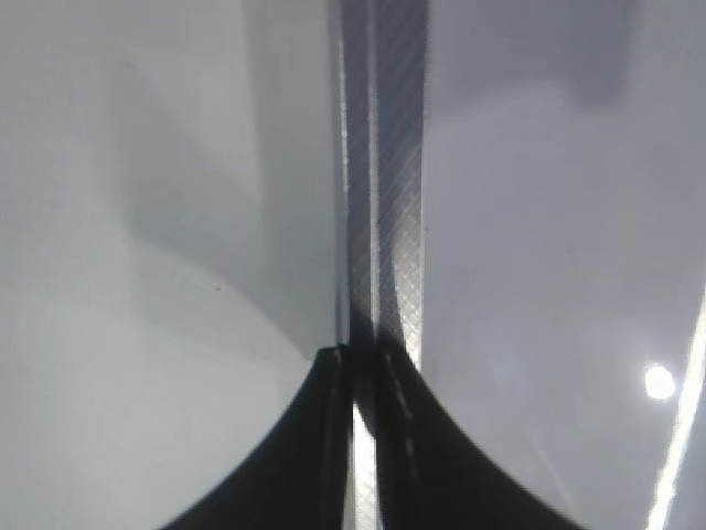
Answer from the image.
What's the z-distance of the spot at pixel (115, 239) from the camera? (Unit: millimetres) Just the number.
130
which one is more distant the spot at pixel (220, 50) or the spot at pixel (478, 271)
spot at pixel (478, 271)
Compare the spot at pixel (312, 502) with the spot at pixel (287, 225): which one is closer to the camera?
spot at pixel (312, 502)
From where this photo was taken, how far away is the spot at pixel (18, 295)? (Unit: millimetres) Just the number.
133
depth of the spot at pixel (682, 192)
(Unit: millimetres) Just the number.
145
What's the as-the-crow-flies distance from the spot at pixel (312, 502) to the spot at pixel (18, 295)? (Unit: millimetres) Just the number.
103
